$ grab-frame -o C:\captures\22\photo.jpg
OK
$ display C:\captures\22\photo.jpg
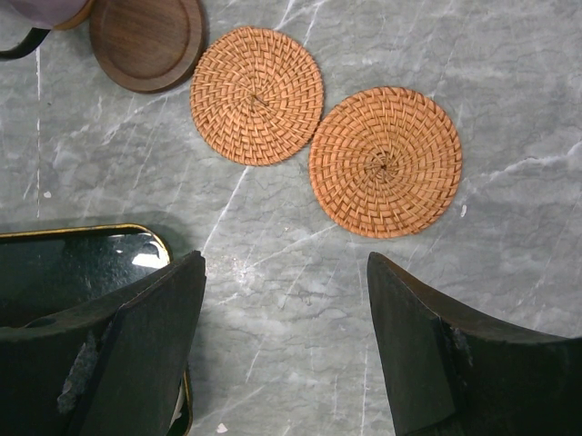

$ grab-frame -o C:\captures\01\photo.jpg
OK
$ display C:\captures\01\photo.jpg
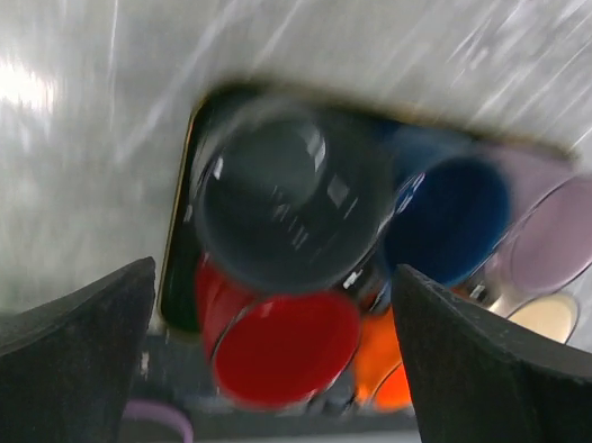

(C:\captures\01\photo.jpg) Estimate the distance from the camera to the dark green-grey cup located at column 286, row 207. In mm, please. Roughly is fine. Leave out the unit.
268
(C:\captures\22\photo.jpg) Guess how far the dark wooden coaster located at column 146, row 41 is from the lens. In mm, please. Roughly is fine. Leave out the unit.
262
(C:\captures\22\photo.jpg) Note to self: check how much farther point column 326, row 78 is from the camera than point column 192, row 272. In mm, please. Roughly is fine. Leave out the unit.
125
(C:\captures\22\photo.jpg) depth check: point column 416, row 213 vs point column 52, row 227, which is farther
point column 52, row 227
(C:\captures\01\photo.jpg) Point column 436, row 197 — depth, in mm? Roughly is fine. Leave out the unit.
291
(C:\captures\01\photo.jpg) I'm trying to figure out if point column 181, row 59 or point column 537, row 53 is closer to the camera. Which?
point column 181, row 59
